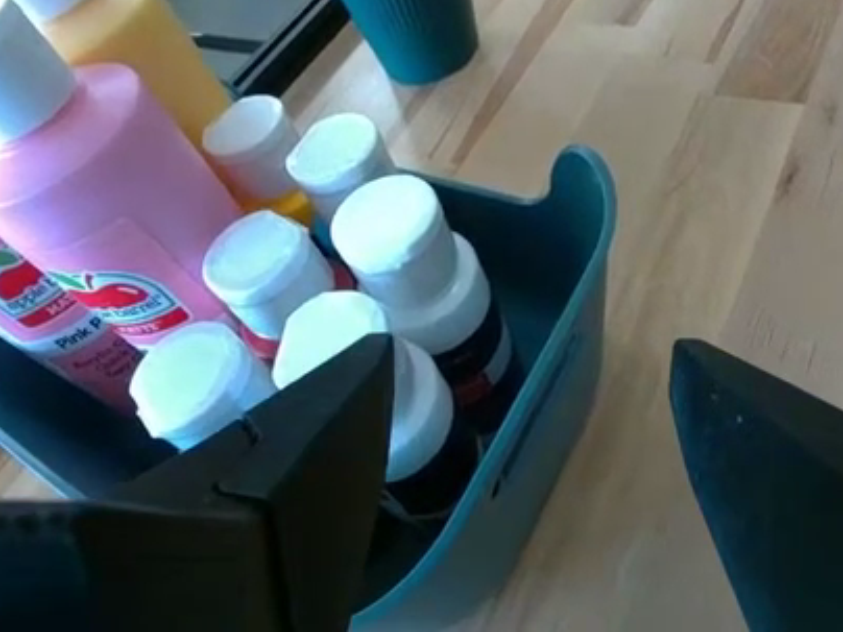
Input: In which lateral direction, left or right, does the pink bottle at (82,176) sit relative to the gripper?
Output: Left
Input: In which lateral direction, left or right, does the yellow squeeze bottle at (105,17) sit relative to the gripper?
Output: Left
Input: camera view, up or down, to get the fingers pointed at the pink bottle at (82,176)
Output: Up
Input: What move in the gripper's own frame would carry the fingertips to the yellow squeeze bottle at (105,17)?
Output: 4.4 inches left, 2.2 inches up and 4.0 inches forward
